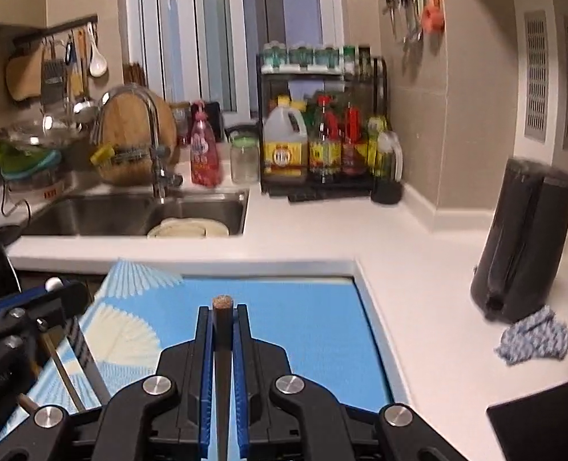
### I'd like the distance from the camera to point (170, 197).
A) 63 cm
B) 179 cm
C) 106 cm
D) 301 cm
C) 106 cm

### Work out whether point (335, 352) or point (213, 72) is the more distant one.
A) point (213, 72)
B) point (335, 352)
A) point (213, 72)

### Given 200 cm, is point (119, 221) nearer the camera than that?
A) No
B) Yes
B) Yes

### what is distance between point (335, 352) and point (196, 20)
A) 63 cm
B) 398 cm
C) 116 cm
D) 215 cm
C) 116 cm

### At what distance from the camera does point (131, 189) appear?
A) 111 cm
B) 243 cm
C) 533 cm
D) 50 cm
A) 111 cm

